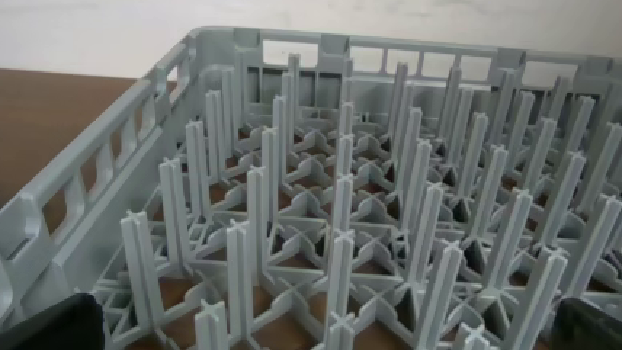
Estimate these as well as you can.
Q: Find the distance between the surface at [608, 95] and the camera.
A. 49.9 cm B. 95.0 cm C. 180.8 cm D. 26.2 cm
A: A
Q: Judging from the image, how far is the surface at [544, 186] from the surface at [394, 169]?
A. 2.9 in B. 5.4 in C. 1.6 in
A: B
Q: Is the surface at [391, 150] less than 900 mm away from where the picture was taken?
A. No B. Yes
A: B
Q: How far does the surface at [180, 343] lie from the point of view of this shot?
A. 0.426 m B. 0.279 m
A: B
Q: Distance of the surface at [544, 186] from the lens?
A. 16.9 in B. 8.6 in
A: A
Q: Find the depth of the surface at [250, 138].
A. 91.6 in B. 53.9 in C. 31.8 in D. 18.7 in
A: D
